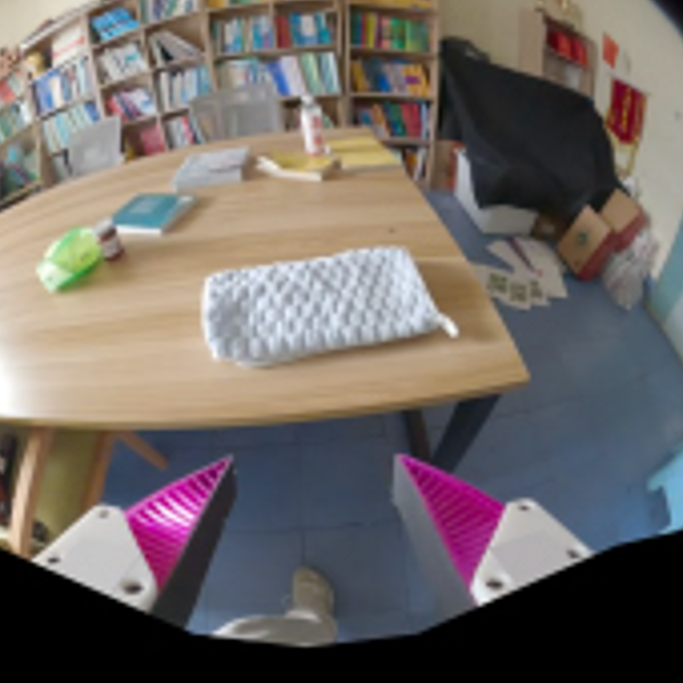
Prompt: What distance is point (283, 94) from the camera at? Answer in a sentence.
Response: The range from the camera to point (283, 94) is 181.4 centimeters.

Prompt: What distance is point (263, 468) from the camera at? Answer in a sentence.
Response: The range from the camera to point (263, 468) is 108.4 centimeters.

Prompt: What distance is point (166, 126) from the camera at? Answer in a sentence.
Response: The range from the camera to point (166, 126) is 182.5 centimeters.

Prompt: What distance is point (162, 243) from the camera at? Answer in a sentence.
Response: The range from the camera to point (162, 243) is 71.1 centimeters.

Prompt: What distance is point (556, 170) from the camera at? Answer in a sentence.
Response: The range from the camera to point (556, 170) is 163.6 centimeters.

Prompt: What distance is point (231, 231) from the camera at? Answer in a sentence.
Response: The range from the camera to point (231, 231) is 72.8 centimeters.

